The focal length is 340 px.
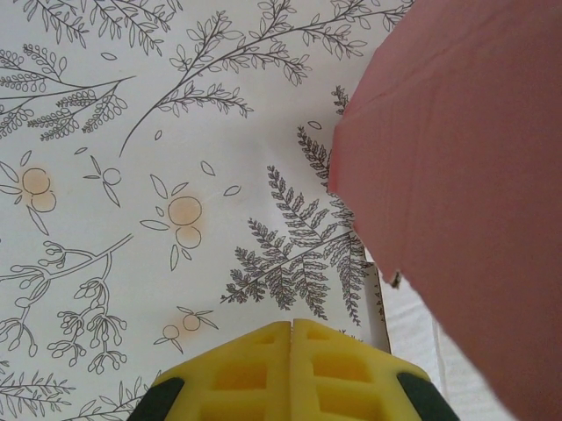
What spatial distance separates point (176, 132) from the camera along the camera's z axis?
127 millimetres

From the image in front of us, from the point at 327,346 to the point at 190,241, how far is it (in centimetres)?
7.4

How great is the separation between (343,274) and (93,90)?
116 mm

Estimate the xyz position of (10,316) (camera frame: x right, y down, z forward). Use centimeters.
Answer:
(-10.7, 4.1, 13.3)

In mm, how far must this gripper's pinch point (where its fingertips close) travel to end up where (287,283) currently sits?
37

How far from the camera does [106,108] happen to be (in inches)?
4.97

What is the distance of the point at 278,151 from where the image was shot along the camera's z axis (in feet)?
0.415

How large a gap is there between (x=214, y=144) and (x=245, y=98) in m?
0.020

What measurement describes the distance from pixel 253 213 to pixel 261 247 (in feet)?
0.044

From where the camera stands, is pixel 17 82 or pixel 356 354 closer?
pixel 356 354

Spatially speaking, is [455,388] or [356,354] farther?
[455,388]

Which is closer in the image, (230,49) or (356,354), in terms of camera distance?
(356,354)

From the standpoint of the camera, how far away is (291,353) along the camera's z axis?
7.1 centimetres

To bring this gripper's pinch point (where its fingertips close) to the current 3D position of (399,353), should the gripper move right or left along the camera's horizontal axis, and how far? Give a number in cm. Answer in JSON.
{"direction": "right", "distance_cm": 4.3}

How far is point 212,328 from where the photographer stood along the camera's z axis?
13.2 cm

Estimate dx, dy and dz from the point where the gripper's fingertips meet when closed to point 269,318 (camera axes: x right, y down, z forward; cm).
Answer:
(-0.8, 0.7, 3.8)

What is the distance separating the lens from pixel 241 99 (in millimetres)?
125

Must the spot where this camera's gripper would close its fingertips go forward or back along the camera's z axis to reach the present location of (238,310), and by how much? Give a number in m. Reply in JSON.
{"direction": "forward", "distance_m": 0.038}

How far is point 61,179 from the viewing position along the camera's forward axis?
0.422 feet

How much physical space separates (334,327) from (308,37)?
10.9cm

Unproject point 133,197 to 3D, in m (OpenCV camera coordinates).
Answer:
(-0.057, -0.005, 0.129)

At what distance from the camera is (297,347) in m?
0.074

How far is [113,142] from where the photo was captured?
12.7cm

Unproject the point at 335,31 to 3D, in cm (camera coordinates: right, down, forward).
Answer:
(1.8, -6.5, 12.3)
